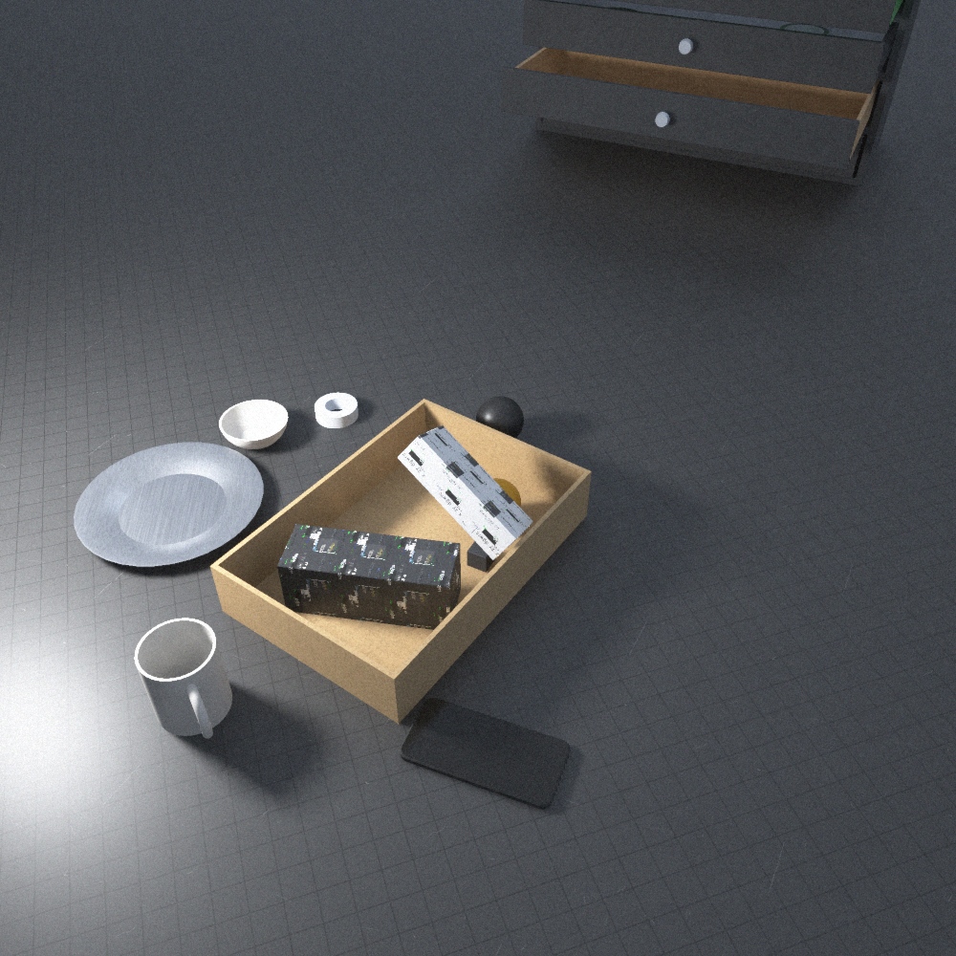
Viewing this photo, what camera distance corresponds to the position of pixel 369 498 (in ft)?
3.905

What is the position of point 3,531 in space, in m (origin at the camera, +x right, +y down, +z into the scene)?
(-0.597, 0.067, 1.149)

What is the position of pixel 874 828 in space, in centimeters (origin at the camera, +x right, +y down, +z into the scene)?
(36.9, 32.6, 85.1)

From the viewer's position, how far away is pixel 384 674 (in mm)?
893

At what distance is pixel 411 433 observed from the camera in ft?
4.039

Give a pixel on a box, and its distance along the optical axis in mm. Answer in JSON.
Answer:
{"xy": [370, 576], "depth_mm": 984}

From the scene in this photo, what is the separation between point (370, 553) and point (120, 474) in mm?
415

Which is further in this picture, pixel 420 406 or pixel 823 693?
pixel 420 406

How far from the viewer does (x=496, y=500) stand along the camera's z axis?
41.59 inches

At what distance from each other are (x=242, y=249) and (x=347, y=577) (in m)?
0.956

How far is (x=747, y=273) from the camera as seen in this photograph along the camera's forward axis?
5.405 feet

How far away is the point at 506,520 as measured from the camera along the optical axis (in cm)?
103.4

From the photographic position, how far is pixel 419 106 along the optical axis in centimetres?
229.7

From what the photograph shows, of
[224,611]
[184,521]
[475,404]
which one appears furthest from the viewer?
[475,404]

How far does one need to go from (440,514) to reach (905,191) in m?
1.365

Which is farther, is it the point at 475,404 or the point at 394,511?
the point at 475,404

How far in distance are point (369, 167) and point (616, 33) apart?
583 millimetres

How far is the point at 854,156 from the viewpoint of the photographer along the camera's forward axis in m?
1.893
